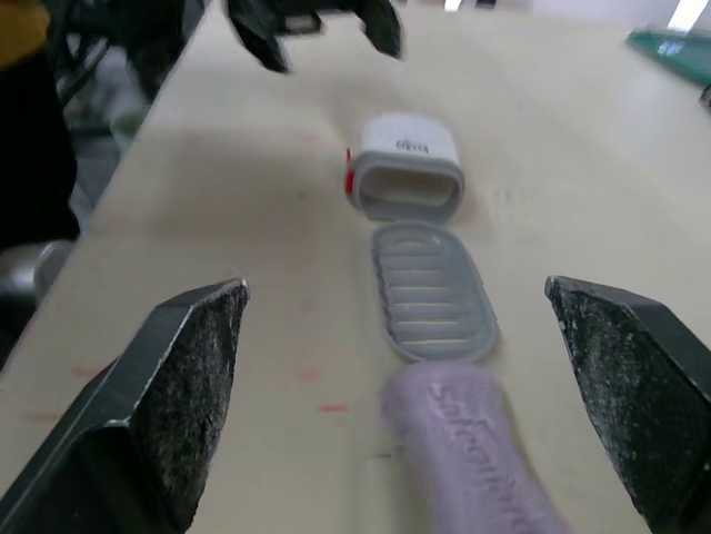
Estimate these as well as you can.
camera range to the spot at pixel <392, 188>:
10.7 inches
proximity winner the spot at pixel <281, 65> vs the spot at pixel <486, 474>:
The spot at pixel <486, 474>
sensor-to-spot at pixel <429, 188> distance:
10.8 inches
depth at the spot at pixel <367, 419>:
6.7 inches
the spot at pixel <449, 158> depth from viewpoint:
10.1 inches
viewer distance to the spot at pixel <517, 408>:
7.2 inches
